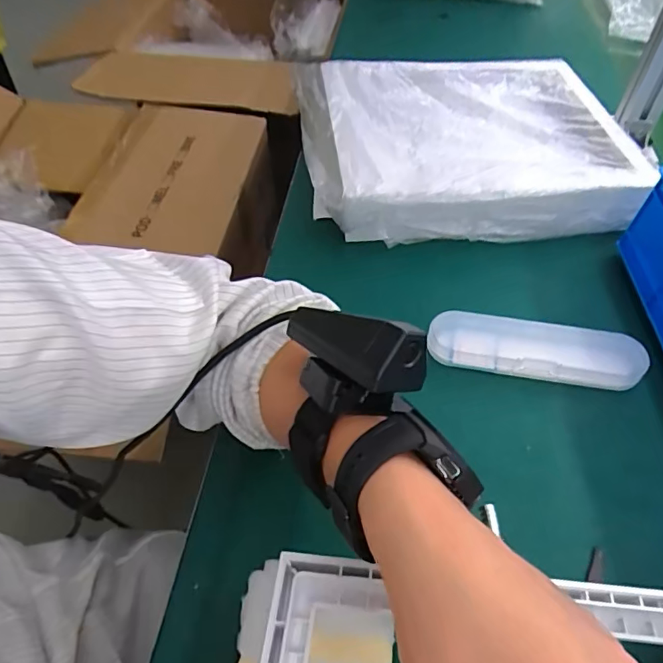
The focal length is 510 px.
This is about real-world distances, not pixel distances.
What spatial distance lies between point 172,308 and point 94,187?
0.612m

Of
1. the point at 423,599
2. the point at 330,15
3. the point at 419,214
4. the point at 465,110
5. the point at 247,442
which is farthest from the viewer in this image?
the point at 330,15

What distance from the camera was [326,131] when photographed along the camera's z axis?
21.75 inches

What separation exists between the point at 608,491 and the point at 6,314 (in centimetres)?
37.7

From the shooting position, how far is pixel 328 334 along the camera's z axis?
0.794ft

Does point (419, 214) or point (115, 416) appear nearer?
point (115, 416)

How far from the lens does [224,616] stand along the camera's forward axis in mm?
299

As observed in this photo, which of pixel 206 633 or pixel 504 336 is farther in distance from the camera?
pixel 504 336

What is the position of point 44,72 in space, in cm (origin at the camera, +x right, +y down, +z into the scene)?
(-57.2, -51.9, 111.1)

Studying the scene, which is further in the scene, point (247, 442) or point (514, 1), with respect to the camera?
point (514, 1)

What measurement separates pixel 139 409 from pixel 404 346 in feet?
0.520

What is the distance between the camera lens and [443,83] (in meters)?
0.623

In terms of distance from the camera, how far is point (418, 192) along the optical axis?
0.467 m

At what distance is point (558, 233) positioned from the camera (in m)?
0.510

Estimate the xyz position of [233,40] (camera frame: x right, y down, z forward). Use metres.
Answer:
(-0.259, -0.791, 1.452)

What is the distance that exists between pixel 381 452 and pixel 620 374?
0.272m

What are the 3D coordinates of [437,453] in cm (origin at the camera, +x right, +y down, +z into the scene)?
(4.5, 5.1, 20.6)

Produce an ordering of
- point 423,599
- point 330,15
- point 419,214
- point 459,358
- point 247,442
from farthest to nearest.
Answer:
1. point 330,15
2. point 419,214
3. point 459,358
4. point 247,442
5. point 423,599

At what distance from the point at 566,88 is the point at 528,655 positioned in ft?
2.105

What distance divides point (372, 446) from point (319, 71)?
55.6 centimetres

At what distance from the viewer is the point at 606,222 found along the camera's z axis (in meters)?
0.501

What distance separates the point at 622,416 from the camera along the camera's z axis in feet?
1.242

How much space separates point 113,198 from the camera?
0.802 metres
